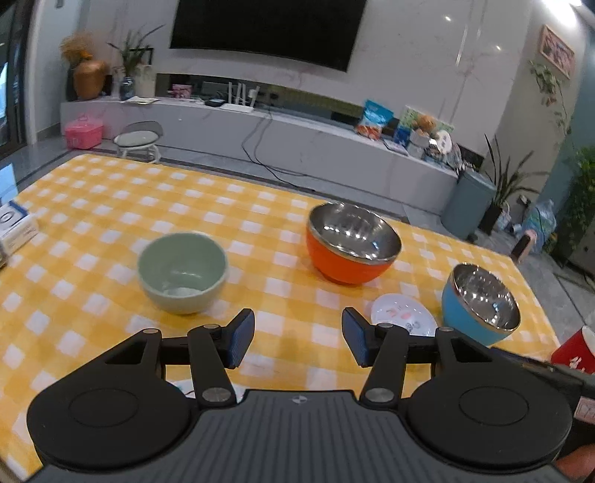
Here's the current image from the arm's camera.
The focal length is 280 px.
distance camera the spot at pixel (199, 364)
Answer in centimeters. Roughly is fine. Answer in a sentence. The spot at pixel (199, 364) lies at roughly 7 cm from the camera.
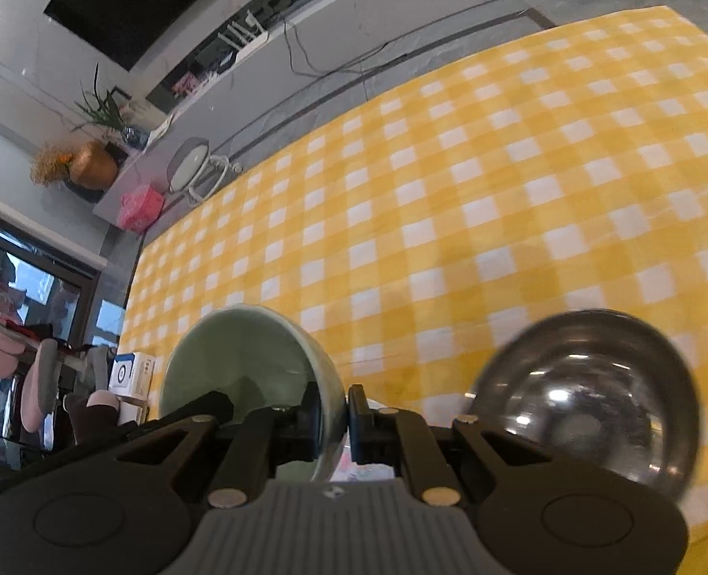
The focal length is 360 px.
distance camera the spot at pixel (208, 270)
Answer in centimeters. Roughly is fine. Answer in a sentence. The spot at pixel (208, 270) lies at roughly 51 cm from the camera.
